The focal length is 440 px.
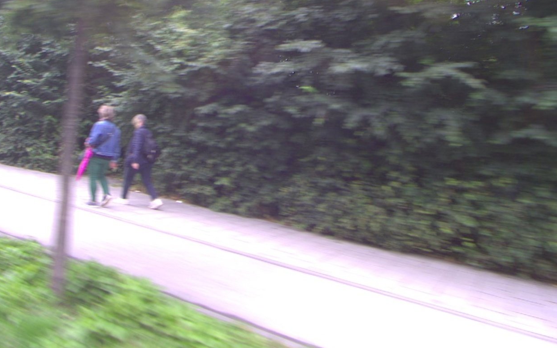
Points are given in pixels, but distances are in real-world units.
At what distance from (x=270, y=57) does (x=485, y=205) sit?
4148 millimetres

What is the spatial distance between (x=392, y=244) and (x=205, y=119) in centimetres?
391

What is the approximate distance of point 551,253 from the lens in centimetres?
625

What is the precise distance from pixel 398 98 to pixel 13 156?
10935mm

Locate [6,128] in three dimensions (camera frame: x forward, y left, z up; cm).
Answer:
(1236, 791, 127)

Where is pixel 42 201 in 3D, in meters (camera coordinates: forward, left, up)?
(7.13, 3.91, -0.44)

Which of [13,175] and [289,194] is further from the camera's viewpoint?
[13,175]

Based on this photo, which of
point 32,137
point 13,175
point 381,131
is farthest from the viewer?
point 32,137

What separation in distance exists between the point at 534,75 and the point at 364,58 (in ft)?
7.31

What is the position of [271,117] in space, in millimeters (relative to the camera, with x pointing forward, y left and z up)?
(7782, 129, 956)

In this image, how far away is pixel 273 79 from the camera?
7645 millimetres

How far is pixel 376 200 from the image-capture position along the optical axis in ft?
23.8

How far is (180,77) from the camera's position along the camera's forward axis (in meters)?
8.48

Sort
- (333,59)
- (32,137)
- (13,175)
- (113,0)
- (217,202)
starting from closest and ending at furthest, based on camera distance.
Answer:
1. (113,0)
2. (333,59)
3. (217,202)
4. (13,175)
5. (32,137)

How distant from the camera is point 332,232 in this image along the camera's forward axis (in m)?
7.88

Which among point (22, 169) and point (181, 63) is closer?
point (181, 63)

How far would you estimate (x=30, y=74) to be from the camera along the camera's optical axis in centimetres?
1157

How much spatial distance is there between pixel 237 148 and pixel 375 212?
10.3 feet

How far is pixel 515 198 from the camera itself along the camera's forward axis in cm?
649

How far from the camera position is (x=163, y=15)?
347cm

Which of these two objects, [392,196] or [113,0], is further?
[392,196]

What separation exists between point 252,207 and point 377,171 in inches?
104

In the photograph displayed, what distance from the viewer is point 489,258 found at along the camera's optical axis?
6570mm
